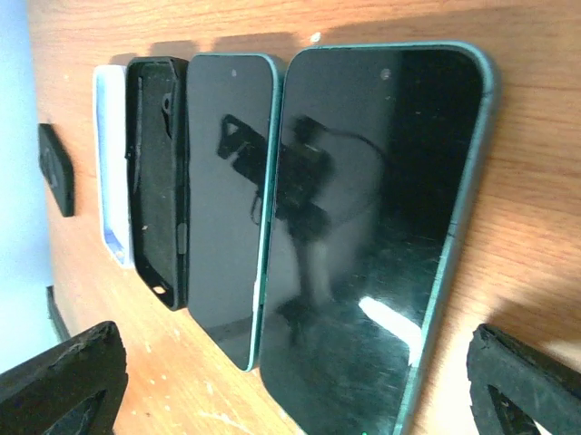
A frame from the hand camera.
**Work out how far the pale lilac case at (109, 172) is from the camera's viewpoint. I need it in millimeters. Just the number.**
304

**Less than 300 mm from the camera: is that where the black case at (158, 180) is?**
yes

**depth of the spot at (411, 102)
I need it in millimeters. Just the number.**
90

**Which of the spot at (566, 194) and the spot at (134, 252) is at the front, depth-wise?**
spot at (566, 194)

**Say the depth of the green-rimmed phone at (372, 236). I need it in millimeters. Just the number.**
105

